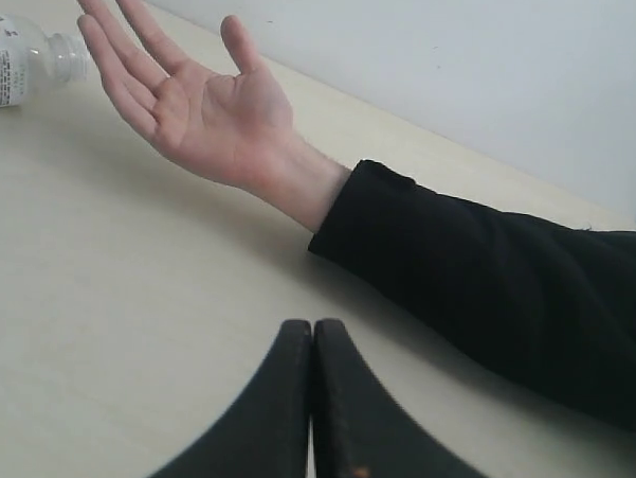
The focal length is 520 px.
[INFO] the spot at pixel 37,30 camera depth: 41.9 cm
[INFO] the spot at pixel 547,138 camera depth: 66.7 cm
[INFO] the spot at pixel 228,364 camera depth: 34.1 cm
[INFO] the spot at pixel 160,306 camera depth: 35.0 cm
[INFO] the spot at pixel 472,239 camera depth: 34.3 cm
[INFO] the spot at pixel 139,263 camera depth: 36.7 cm
